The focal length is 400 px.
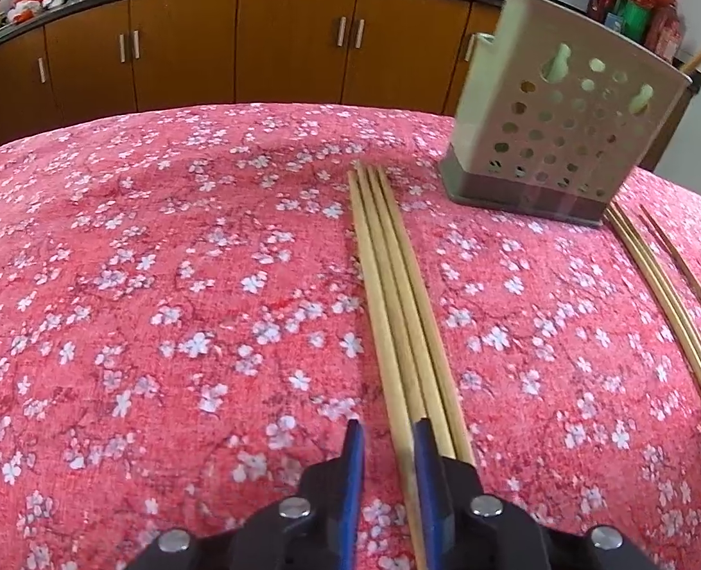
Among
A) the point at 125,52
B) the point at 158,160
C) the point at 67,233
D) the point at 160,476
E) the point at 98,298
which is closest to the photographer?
the point at 160,476

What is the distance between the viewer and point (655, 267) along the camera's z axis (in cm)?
23.2

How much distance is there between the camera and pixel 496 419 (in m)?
0.143

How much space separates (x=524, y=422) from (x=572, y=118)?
18.1 centimetres

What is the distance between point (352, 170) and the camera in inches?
10.17

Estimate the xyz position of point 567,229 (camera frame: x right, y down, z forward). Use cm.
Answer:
(15.3, -4.4, 25.1)

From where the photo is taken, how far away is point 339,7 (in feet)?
3.500

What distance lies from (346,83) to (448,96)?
0.373 m

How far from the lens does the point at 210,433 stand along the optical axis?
128 mm

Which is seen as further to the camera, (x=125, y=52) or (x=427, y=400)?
(x=125, y=52)

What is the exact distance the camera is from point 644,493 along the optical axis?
0.388 ft

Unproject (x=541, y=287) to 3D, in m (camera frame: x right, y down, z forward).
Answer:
(0.104, -0.001, 0.199)

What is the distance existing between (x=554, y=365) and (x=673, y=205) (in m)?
0.367

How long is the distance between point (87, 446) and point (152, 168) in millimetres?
193

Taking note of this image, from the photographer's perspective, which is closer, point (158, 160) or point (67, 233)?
point (67, 233)

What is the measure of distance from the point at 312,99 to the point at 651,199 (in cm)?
122.3

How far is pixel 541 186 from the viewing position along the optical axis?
0.239m

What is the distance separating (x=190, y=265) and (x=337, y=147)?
0.145m

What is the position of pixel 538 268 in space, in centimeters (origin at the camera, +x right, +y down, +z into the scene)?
(10.8, -1.2, 21.1)

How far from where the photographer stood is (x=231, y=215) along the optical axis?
0.696 ft

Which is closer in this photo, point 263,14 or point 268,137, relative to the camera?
point 268,137

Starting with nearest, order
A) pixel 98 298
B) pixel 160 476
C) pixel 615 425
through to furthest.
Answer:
pixel 160 476 → pixel 615 425 → pixel 98 298

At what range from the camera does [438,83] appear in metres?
1.292
